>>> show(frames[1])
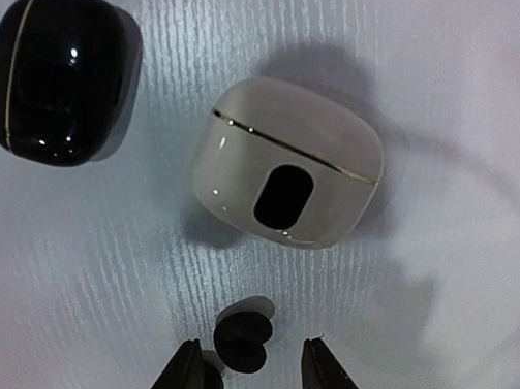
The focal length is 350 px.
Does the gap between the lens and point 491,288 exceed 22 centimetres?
No.
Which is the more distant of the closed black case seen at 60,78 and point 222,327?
Point 222,327.
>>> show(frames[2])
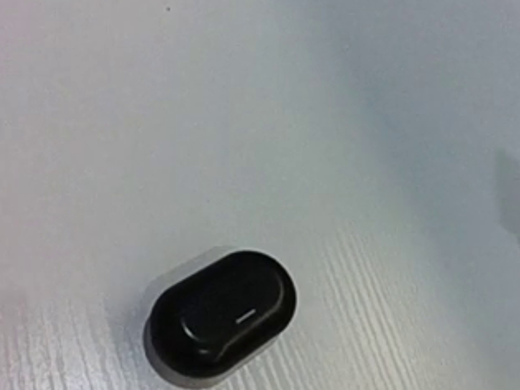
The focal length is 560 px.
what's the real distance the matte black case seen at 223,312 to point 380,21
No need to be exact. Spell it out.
Twenty-nine centimetres.
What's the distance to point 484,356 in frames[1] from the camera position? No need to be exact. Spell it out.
Sixteen centimetres.
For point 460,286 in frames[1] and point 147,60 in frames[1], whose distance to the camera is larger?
Point 460,286 in frames[1].
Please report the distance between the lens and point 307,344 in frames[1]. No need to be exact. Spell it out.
Nine centimetres.
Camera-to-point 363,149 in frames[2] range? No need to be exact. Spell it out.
Thirty-three centimetres.
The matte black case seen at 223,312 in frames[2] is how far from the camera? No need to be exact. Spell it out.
Twenty-two centimetres.
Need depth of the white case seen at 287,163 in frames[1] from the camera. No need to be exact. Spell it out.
Nine centimetres.
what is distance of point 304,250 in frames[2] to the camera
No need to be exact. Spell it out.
Twenty-seven centimetres.
